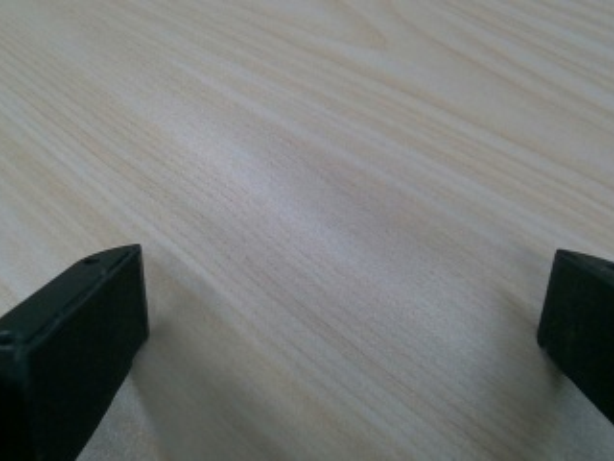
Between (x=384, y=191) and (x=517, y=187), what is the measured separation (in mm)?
37

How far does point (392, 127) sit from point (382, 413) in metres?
0.08

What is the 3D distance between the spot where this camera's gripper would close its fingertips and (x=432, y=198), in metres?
0.03

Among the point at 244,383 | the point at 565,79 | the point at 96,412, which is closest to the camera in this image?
the point at 96,412

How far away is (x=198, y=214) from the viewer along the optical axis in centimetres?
11.3

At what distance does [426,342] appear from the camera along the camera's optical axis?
9.8cm

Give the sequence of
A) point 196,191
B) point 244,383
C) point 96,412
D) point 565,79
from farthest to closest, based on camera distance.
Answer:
1. point 565,79
2. point 196,191
3. point 244,383
4. point 96,412

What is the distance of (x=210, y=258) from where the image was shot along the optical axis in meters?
0.11

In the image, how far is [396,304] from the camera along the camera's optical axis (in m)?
0.10

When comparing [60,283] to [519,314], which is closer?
[60,283]

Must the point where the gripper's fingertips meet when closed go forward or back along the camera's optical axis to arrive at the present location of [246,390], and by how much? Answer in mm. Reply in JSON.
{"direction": "back", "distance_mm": 20}

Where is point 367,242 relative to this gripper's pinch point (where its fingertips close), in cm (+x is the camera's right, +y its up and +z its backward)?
(0.9, 0.3, 0.3)

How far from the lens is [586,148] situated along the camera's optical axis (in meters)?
0.12

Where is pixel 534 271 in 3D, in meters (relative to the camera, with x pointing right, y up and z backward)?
(0.058, -0.010, -0.106)

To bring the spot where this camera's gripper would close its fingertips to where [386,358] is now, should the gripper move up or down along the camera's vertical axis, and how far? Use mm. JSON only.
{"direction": "down", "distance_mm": 23}

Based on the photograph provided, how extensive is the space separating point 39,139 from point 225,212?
0.06m

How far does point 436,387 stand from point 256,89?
10.0 cm

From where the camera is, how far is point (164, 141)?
124 mm

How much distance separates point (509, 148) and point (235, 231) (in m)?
0.08

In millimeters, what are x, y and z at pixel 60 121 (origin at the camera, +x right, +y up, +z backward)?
(-76, 33, -127)

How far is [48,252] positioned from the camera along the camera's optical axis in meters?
0.11

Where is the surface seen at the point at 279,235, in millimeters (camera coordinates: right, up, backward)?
(-7, -1, -110)

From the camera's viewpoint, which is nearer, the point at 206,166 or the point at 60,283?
the point at 60,283

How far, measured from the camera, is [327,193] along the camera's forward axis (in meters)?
0.12

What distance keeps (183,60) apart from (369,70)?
0.06m

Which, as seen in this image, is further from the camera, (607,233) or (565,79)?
(565,79)

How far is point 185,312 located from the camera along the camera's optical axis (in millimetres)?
101
